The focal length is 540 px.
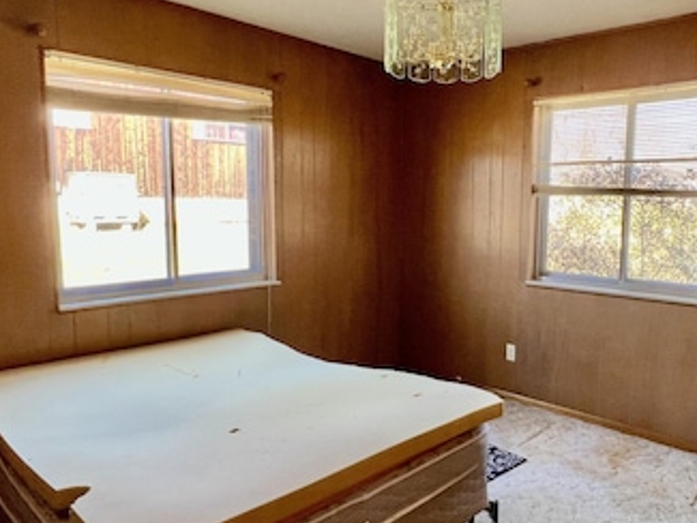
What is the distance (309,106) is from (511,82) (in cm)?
135

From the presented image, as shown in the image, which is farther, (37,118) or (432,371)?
(432,371)

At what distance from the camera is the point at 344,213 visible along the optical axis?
12.9 ft

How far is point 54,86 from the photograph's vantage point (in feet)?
9.19

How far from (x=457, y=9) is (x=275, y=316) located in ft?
7.78

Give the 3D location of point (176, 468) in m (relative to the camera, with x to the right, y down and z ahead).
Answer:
(-0.48, 0.61, 1.71)

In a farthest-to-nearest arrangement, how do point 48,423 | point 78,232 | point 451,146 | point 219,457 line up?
point 451,146
point 78,232
point 48,423
point 219,457

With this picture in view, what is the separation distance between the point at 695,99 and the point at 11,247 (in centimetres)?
347

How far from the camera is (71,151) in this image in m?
2.92

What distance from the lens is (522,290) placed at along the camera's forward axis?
3495 mm

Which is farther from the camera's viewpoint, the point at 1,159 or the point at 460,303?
the point at 460,303

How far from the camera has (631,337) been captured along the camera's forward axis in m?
2.93

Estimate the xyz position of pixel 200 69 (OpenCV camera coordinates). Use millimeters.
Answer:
(-762, -1058, 3189)

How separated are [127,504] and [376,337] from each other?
2810mm

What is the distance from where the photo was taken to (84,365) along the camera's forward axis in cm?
278

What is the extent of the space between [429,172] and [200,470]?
9.43 ft

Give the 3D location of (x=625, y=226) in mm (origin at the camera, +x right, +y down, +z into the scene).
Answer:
(1683, -209, 2980)

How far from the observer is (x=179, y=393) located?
2401mm

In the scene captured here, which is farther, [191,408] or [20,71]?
[20,71]

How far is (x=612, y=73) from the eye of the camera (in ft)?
9.66

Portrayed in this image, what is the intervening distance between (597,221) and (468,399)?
65.3 inches

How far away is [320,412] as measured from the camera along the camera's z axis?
6.90 feet

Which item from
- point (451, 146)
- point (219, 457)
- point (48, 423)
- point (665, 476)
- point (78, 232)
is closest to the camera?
point (219, 457)
